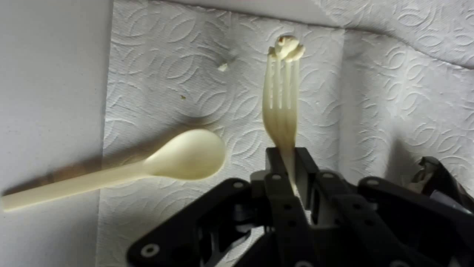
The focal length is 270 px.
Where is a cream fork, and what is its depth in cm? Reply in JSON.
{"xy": [280, 94], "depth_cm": 17.0}
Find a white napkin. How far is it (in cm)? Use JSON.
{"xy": [387, 106], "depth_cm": 21.9}
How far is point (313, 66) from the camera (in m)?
0.219
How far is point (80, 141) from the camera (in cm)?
18.2
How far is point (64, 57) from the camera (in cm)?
18.1
